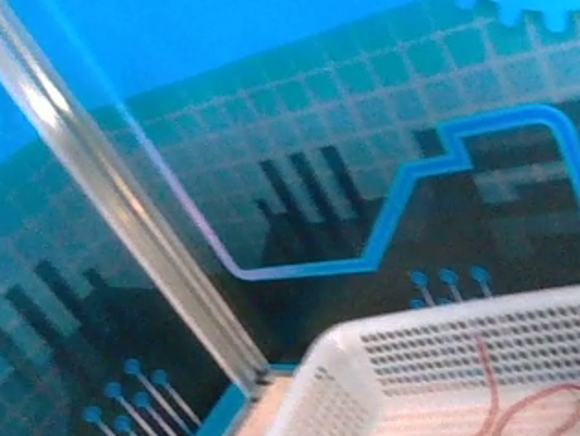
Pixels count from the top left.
Between point (x=32, y=361) and point (x=472, y=194), the nearer to the camera turns out to be point (x=472, y=194).
Relative to the camera, point (x=203, y=140) sits at a depth of 79.7 cm.
The camera is separated from point (x=516, y=111) by 57.0 cm.
Point (x=146, y=19) sits 72.9 cm from the camera.
Point (x=146, y=19) lies at a distance from point (x=516, y=111) of about 37.3 cm.
The estimated depth of point (x=218, y=45) from the camera is 70.0 cm.
